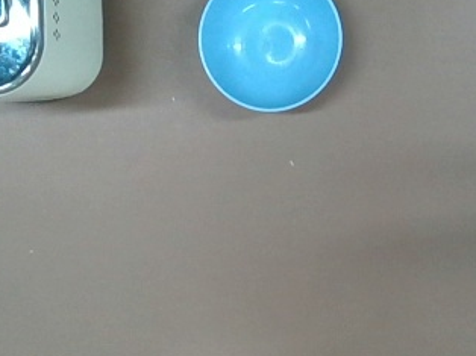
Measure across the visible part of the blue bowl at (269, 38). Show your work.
Real size ~ 13.6 cm
Edge pixels: (199, 38), (341, 38)
Apparent size = 341 - 199 = 142 px
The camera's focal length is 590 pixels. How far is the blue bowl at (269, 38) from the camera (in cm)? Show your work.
Depth = focal length * real size / apparent size = 590 * 13.6 / 142 = 56.5 cm
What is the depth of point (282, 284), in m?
0.635
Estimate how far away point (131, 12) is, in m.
0.601
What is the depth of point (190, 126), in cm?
61.5
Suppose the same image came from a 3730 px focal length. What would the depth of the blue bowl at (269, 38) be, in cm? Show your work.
Depth = focal length * real size / apparent size = 3730 * 13.6 / 142 = 357.2 cm
